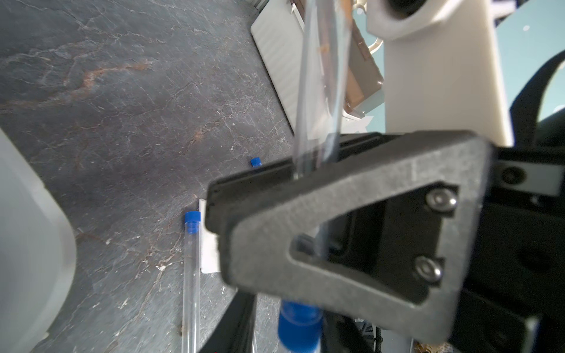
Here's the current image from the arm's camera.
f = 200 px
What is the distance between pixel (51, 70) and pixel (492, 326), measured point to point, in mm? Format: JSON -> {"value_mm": 320}
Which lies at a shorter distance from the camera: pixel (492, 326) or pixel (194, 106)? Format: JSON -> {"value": "pixel (492, 326)"}
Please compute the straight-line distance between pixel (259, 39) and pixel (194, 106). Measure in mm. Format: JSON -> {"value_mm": 317}
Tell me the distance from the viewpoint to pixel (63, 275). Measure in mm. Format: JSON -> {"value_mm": 96}
